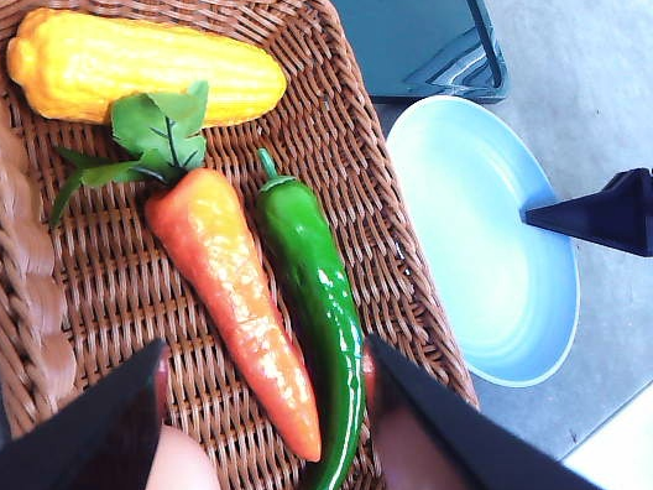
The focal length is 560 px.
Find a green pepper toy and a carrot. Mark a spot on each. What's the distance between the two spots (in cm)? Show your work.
Green pepper toy: at (294, 225), depth ≈ 27.3 cm
Carrot: at (196, 217), depth ≈ 23.6 cm
Difference across the image ≈ 4.3 cm
Depth difference = 27.3 - 23.6 = 3.7 cm
Straight-line distance = √(difference across the image² + depth difference²) = √(4.3² + 3.7²) = 5.7 cm
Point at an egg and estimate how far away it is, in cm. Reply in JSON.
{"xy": [181, 481], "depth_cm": 20.1}
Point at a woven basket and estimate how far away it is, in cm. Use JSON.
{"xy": [77, 293], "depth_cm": 23.5}
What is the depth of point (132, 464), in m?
0.099
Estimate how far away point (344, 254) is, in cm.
29.5
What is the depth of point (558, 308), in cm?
41.3
